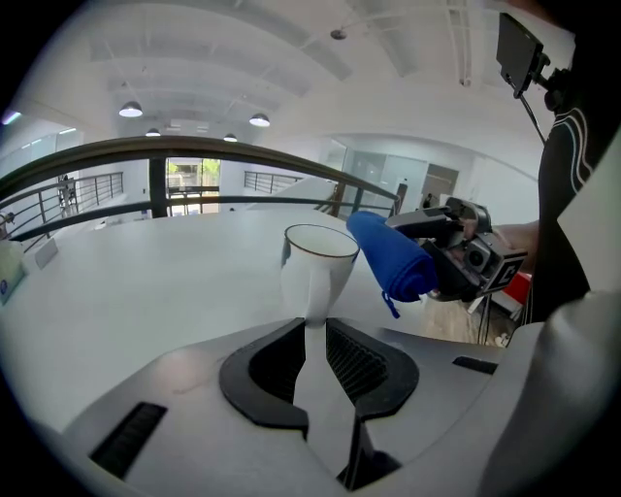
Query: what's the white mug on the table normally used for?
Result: It's normally used for drinking hot drinks such as coffee or tea.
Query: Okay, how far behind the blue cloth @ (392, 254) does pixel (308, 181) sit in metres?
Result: 2.608
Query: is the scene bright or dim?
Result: Bright, evenly lit indoors.
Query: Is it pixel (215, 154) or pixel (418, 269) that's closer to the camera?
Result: pixel (418, 269)
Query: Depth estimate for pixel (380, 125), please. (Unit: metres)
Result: 2.444
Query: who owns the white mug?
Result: Can't tell from the photo.
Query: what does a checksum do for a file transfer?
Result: It helps detect whether the data was corrupted or changed along the way.
